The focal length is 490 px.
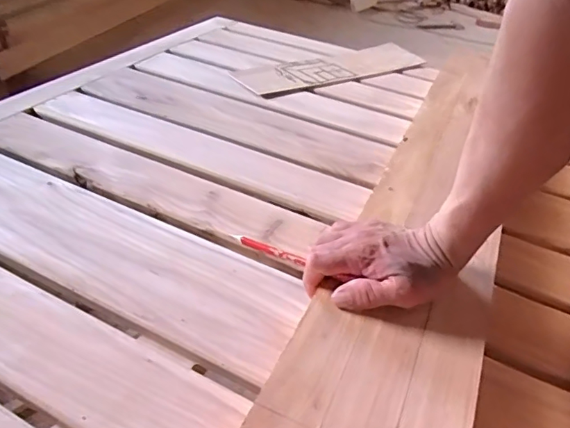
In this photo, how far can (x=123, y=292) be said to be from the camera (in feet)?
1.641

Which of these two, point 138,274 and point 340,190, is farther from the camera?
point 340,190

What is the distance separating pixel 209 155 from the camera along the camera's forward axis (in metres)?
0.725

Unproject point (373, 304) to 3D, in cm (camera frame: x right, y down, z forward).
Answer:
(7.7, 7.9, 43.0)

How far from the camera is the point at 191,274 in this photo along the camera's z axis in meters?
0.531

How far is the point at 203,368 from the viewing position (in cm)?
45.8

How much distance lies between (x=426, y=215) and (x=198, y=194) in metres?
0.289

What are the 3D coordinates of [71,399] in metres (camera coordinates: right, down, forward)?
(-0.175, 0.152, 0.404)

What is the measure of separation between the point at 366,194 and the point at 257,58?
503 mm

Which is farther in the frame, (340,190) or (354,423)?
(340,190)

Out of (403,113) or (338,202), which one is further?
(403,113)

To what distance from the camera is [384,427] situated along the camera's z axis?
357 millimetres

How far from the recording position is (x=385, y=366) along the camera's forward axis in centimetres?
39.8

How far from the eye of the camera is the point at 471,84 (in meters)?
0.916

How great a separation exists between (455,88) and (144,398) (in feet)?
2.427

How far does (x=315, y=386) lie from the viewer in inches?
14.79

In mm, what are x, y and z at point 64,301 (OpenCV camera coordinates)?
(-217, 86, 487)

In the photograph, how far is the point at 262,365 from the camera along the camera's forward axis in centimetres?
45.0

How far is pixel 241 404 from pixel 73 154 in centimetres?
45.4

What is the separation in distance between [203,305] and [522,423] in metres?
0.307

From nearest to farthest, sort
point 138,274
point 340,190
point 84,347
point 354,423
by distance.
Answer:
1. point 354,423
2. point 84,347
3. point 138,274
4. point 340,190

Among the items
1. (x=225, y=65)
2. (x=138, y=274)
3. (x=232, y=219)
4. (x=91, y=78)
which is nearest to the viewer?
(x=138, y=274)

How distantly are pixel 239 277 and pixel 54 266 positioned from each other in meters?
0.197
